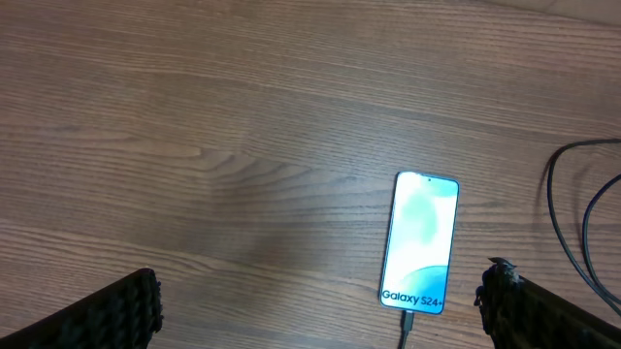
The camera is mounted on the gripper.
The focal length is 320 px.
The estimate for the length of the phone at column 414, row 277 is 15.7 cm.
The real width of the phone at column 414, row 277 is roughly 7.4 cm.
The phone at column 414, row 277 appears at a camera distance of 36.2 cm.
